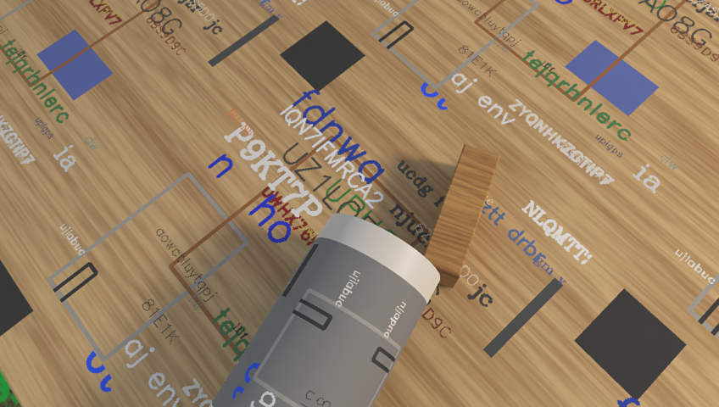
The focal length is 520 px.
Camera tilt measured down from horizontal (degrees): 69
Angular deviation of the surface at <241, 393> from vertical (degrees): 57
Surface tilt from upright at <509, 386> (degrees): 90
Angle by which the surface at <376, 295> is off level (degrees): 22
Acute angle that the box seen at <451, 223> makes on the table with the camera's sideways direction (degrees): 68
